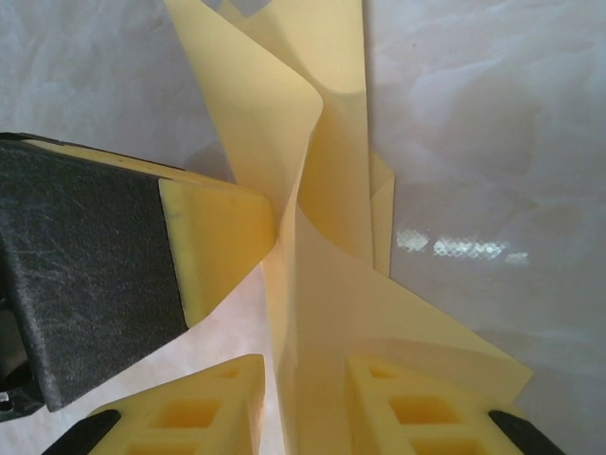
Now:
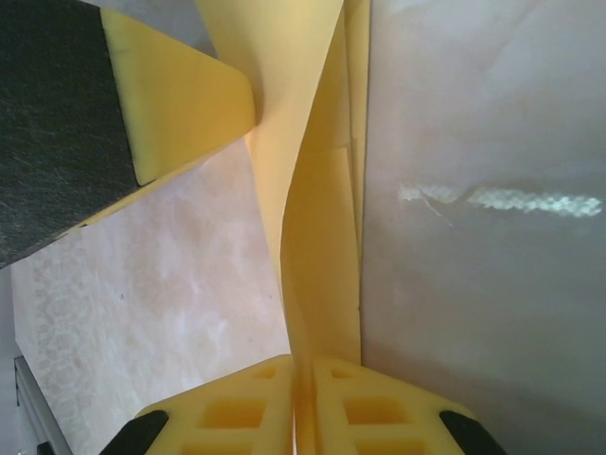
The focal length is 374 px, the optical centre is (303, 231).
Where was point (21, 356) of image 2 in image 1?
out of view
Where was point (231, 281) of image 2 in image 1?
hidden
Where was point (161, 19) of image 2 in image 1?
[162, 114]
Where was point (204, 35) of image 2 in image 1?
[213, 144]
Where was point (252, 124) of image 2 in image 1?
[272, 244]
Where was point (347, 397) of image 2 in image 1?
moved
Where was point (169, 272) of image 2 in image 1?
[158, 355]
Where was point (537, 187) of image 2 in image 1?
[522, 339]
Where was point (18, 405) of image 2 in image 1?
out of view
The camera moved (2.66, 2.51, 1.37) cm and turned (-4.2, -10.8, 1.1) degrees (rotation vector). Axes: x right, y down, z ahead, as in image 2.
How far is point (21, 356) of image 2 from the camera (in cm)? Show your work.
Match in image 1: out of view, so can't triangulate
Depth by eye ≈ 53.5 cm
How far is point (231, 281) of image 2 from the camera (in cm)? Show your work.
Match in image 1: hidden, so can't triangulate
Depth by eye ≈ 12.7 cm
